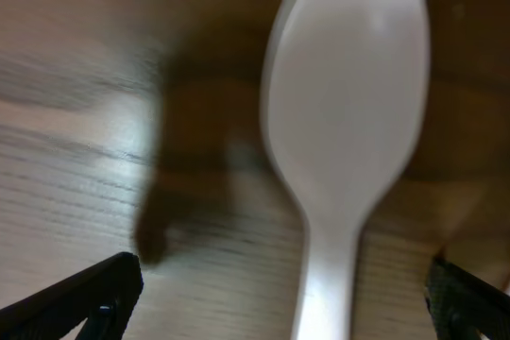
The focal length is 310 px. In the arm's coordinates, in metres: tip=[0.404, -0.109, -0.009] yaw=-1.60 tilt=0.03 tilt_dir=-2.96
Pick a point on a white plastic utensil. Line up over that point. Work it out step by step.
White plastic utensil: pixel (344, 89)
Spot straight below the gripper: (280, 270)
Gap right in the picture ≈ 0.014 m
Gap up in the picture ≈ 0.058 m
Picture right, in the arm's axes = (cos(yaw), sin(yaw)) = (cos(-1.60), sin(-1.60)) = (-0.029, -1.000)
Picture up, in the arm's axes = (-sin(yaw), cos(yaw)) = (1.000, -0.029)
Move = gap right × picture right + gap up × picture up = 0.014 × (-0.029, -1.000) + 0.058 × (1.000, -0.029) = (0.058, -0.016) m
Target = tip + move = (0.404, -0.109) + (0.058, -0.016) = (0.462, -0.125) m
Distance to move = √(0.058² + (-0.016)²) = 0.060 m
Lined up already (within 0.02 m)? 0.060 ≥ 0.02, so no
